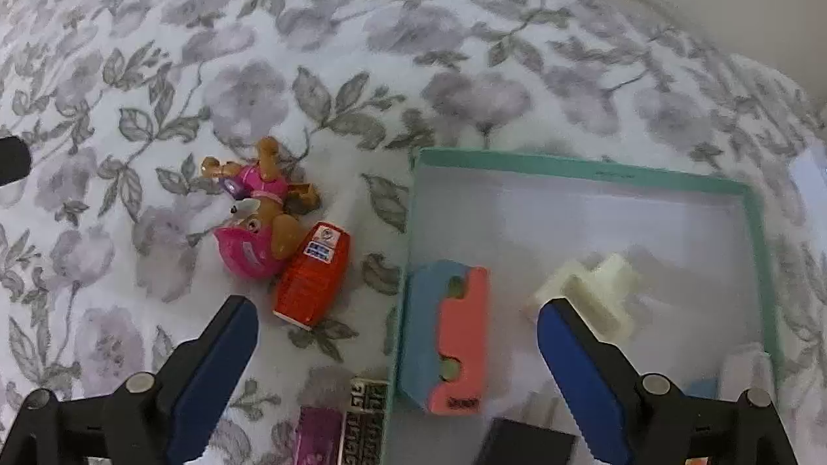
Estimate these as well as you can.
> How far off is the small bottle located at (312, 278) from whoever took this picture? I need it in cm. Answer in a sentence.
The small bottle located at (312, 278) sits 18.7 cm from the camera.
> The small bottle located at (312, 278) less wide than 5.9 cm?
yep
